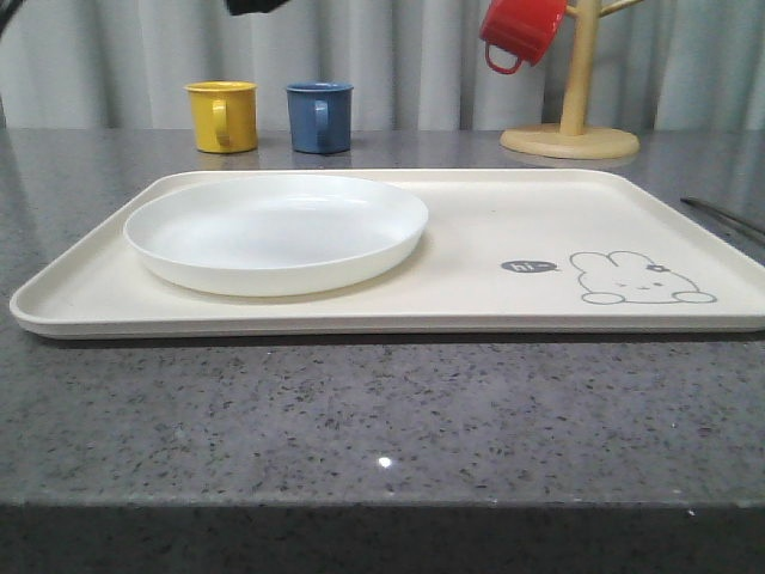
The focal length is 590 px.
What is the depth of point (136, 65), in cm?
80.7
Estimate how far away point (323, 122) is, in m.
0.604
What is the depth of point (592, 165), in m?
0.614
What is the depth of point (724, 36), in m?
0.804
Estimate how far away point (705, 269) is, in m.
0.338
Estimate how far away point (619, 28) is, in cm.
73.8
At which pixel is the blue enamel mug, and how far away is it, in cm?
(319, 118), 60.5 cm
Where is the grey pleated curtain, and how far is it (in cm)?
(66, 65), 74.2 cm
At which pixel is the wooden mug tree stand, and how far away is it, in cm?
(571, 139), 66.2 cm
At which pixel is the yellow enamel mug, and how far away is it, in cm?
(224, 113), 60.2 cm
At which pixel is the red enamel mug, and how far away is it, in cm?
(526, 29), 60.5 cm
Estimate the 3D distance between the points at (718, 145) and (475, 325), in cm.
75.7
